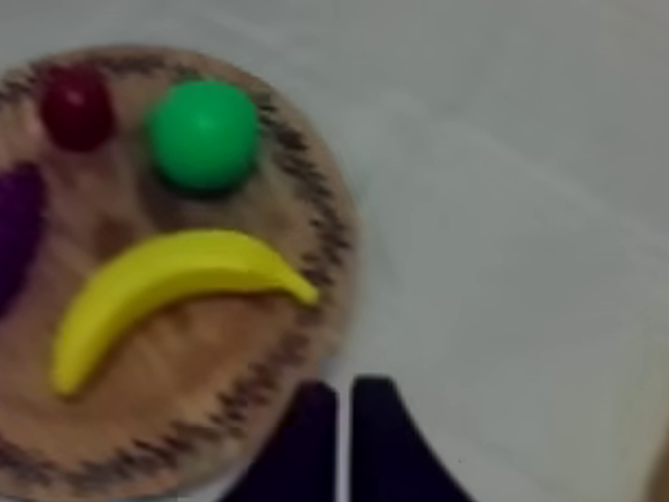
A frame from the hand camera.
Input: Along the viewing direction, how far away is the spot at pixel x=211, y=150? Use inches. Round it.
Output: 18 in
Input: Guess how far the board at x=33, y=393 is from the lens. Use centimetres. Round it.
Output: 44 cm
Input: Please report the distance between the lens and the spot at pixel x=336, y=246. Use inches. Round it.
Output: 19 in
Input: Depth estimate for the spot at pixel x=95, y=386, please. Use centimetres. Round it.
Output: 44 cm
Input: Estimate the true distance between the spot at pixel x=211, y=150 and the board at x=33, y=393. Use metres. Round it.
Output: 0.16 m
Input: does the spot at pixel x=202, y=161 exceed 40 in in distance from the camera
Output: no
